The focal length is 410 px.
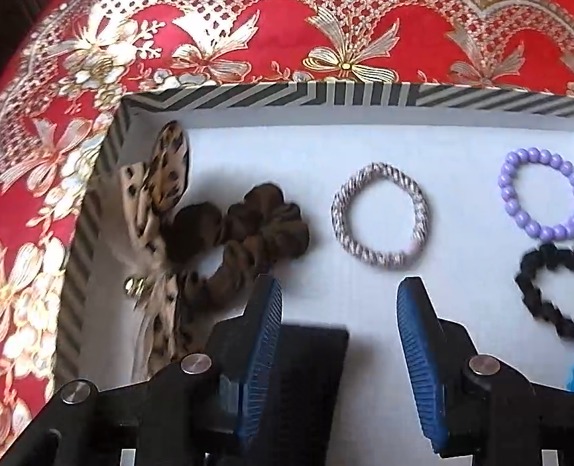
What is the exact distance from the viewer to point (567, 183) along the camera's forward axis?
8.75 inches

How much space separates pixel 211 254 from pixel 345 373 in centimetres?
8.8

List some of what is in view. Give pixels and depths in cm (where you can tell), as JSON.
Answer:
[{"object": "grey braided bracelet", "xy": [381, 215]}, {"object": "purple bead bracelet", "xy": [543, 193]}, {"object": "black scrunchie", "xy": [568, 299], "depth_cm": 19.1}, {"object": "brown scrunchie", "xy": [236, 246], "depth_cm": 19.5}, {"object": "leopard-print bow", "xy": [157, 183], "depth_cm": 18.6}]

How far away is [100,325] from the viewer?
195mm

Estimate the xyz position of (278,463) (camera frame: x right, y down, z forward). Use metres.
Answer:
(-0.005, 0.083, 0.130)

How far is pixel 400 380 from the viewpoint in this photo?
18.5 cm

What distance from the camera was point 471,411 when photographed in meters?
0.07

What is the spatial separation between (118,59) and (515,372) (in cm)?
33.7

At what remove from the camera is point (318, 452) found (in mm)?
149

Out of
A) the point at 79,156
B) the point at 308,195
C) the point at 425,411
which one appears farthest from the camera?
the point at 79,156

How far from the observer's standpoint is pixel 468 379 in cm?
7.3

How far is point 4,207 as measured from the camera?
0.24 metres

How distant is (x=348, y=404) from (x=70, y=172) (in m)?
0.23

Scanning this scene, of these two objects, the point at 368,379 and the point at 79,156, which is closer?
the point at 368,379

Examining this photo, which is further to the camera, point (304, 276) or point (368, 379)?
point (304, 276)

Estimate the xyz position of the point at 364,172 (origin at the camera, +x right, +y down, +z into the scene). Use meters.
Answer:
(0.044, -0.034, 0.227)

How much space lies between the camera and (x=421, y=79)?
27.0 cm

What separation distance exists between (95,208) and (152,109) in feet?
0.25
